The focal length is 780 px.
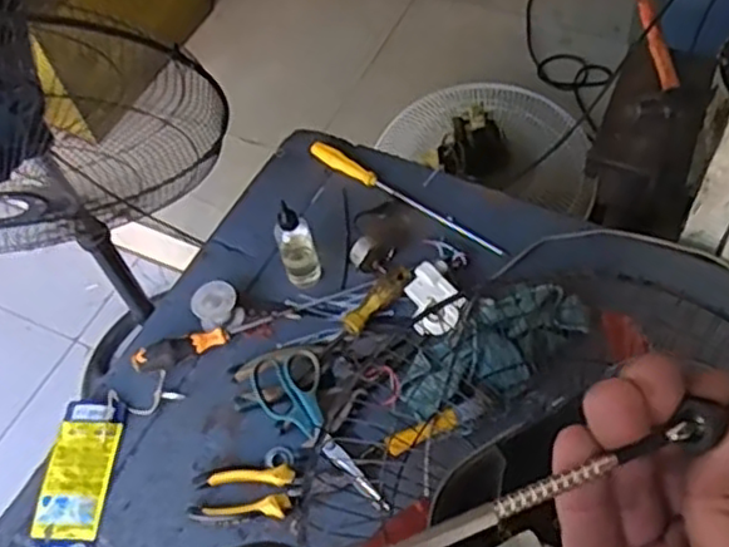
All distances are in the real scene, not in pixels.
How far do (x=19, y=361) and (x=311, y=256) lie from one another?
3.459 feet

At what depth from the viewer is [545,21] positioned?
1867 millimetres

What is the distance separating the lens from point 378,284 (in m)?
0.927

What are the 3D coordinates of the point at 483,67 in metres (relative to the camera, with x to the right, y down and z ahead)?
(0.286, -0.496, 1.864)

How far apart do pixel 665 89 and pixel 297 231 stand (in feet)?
1.993

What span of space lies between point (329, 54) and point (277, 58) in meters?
0.122

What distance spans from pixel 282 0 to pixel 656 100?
1218mm

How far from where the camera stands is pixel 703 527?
0.232 metres

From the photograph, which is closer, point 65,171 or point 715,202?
point 715,202

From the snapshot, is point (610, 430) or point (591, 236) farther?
point (591, 236)

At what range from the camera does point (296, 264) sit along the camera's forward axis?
3.076ft

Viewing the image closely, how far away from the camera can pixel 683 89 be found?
1.074 metres

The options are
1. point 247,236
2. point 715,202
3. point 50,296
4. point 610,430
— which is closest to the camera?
point 610,430

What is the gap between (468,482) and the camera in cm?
49.4

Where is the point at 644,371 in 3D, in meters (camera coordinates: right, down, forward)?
(0.086, 0.030, 0.237)

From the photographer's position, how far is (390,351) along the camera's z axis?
886mm

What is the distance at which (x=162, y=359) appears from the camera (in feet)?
2.967

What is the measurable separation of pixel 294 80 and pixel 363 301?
1.032 metres

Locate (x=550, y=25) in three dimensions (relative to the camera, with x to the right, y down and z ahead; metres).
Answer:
(0.444, -0.593, 1.847)

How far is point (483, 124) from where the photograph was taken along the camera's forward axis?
55.30 inches

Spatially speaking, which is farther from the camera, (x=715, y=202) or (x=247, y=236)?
(x=247, y=236)

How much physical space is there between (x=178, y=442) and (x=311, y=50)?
1.233m

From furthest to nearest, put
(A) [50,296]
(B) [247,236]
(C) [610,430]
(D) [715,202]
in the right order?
1. (A) [50,296]
2. (B) [247,236]
3. (D) [715,202]
4. (C) [610,430]
